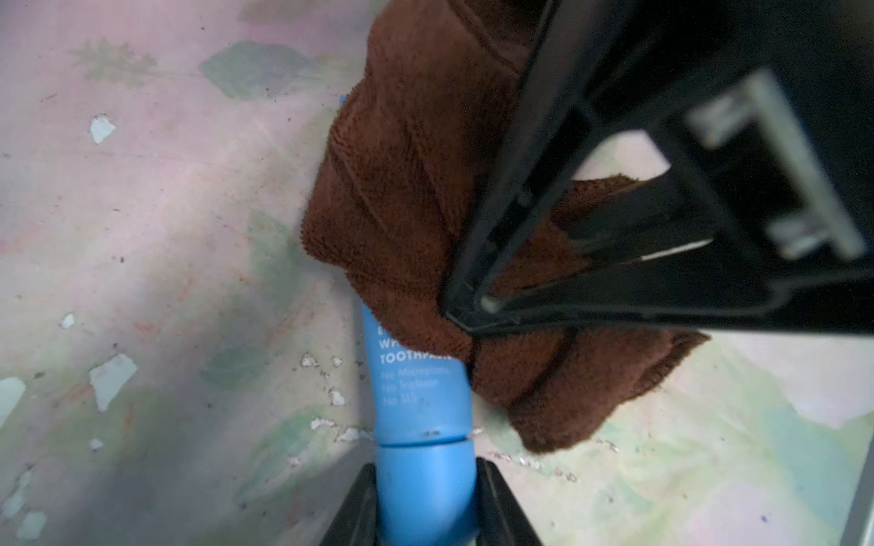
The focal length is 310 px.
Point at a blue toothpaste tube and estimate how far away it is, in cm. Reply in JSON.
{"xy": [415, 378], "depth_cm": 8.2}
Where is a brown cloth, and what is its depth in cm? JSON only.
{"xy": [402, 189], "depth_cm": 7.9}
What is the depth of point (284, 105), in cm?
12.8
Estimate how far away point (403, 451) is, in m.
0.078
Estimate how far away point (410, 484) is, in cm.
7.6
